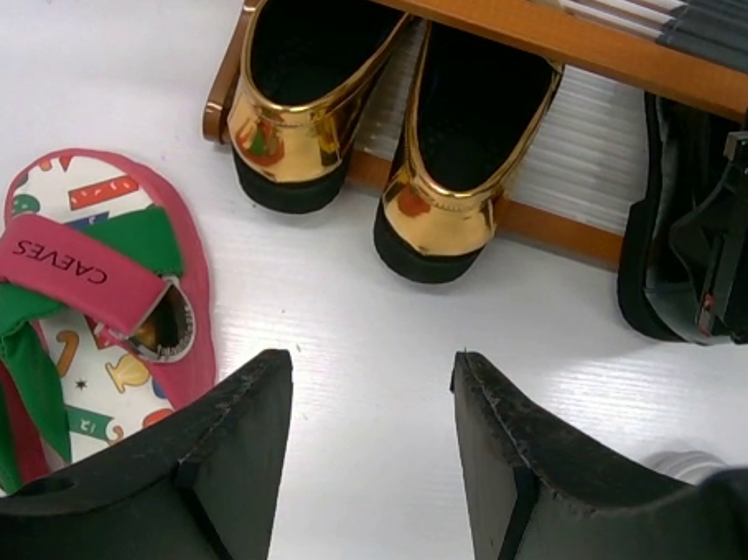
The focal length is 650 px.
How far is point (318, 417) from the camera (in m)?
0.409
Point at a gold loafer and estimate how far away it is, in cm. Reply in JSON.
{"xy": [481, 94], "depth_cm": 35.0}
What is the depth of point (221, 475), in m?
0.092
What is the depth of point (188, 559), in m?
0.078
